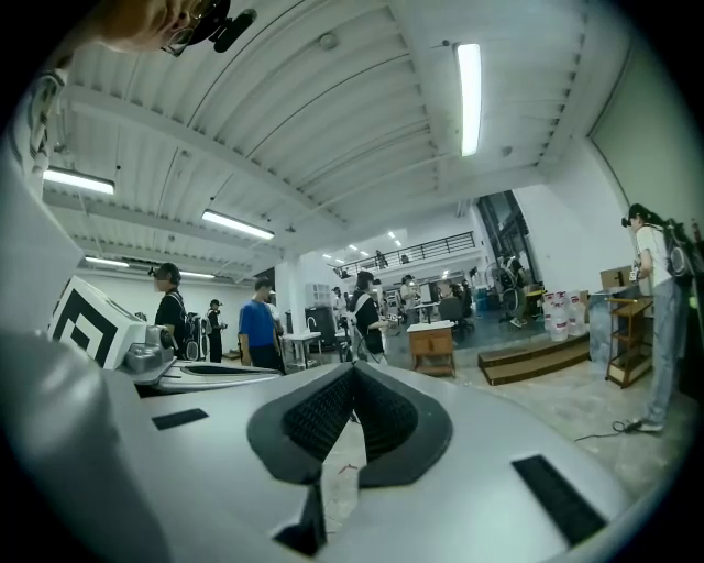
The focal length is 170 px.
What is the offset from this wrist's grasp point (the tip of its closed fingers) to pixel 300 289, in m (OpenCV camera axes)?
(-1.232, 0.161, 3.787)

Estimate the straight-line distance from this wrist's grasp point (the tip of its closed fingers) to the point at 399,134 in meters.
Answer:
2.153

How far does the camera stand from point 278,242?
356.6 centimetres

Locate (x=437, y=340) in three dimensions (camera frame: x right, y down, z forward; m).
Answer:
(1.123, 0.790, 2.004)

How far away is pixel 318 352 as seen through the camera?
342.1 cm

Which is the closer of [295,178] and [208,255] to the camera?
[295,178]

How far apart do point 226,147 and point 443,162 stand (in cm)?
246.4

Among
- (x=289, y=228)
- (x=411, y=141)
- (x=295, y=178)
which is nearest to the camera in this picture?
(x=411, y=141)

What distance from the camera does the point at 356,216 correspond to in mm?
3014

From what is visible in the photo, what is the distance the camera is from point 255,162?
1485 millimetres

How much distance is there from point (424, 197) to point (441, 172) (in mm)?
640

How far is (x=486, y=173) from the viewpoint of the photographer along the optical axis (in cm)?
194.8

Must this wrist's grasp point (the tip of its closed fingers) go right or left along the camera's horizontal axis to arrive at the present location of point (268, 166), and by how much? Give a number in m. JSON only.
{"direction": "left", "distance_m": 0.968}

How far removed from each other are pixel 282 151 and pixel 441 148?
1826mm

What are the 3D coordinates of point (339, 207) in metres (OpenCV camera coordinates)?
(-0.222, -1.242, 2.667)

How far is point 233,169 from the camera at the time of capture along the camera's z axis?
1.325m

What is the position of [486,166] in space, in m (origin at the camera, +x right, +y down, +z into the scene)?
(2.028, -1.730, 1.811)

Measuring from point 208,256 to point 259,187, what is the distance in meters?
3.008

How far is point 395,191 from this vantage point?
2.427m

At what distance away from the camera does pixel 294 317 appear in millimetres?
3614

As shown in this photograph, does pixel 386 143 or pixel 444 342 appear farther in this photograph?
pixel 444 342

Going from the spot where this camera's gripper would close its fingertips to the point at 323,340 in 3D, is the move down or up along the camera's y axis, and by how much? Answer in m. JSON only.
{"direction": "down", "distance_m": 1.221}

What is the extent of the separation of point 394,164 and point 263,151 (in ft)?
5.141

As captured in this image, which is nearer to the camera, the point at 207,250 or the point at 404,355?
the point at 404,355

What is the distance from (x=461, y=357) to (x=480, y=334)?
88.1 centimetres

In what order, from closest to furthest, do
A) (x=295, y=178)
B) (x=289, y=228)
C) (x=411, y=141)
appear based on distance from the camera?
(x=411, y=141) < (x=295, y=178) < (x=289, y=228)

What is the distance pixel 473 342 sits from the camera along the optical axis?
2.289 m
